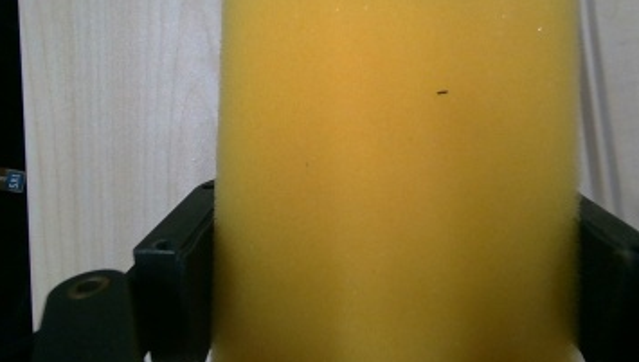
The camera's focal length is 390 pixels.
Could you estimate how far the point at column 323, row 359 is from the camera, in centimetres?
6.3 cm
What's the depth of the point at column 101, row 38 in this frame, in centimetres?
16.2 cm
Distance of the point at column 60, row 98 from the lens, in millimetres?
162 mm
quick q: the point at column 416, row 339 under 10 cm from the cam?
Yes
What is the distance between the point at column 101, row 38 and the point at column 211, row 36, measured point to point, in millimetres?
45 mm
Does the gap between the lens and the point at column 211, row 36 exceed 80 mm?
Yes
